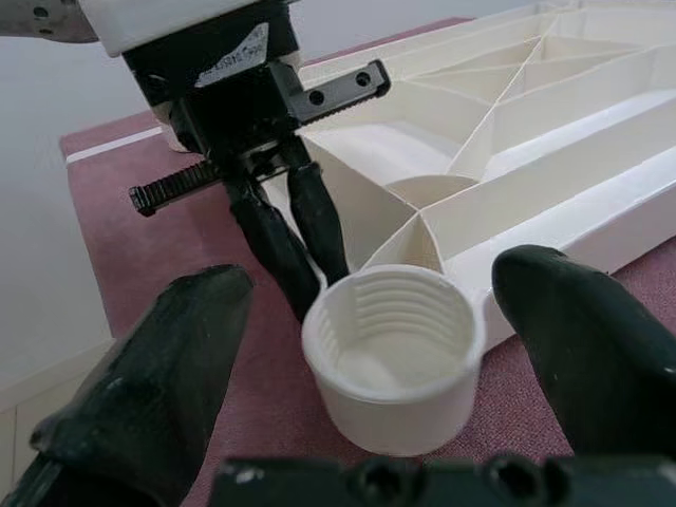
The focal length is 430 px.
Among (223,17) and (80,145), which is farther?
(80,145)

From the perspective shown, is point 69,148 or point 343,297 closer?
point 343,297

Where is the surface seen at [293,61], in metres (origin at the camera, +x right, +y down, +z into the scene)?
(-0.016, -0.063, 0.145)

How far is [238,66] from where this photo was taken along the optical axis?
4.94 inches

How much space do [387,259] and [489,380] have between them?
5.8cm

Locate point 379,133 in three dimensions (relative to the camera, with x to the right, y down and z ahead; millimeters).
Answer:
(32, -91, 338)

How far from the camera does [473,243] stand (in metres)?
0.20

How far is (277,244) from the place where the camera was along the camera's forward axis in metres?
0.16

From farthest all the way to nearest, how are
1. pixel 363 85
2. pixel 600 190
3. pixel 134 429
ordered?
pixel 600 190 > pixel 363 85 > pixel 134 429

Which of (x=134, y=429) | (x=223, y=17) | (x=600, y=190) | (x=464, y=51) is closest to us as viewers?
(x=134, y=429)

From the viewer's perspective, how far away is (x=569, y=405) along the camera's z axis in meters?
0.08

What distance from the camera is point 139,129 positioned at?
497 millimetres

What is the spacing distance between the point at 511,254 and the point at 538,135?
222 mm

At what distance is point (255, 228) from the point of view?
15.9cm

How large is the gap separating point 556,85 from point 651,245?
135 millimetres

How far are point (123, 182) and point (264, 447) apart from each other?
30.3cm

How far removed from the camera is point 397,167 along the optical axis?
28.3cm

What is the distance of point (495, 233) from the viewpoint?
0.662 feet

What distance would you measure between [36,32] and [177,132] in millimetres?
111

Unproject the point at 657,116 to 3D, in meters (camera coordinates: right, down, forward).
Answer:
(0.173, -0.072, 0.232)

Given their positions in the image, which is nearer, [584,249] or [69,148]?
[584,249]

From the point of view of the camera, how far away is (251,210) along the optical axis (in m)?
0.16

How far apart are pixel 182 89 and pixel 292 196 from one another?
6.0 cm
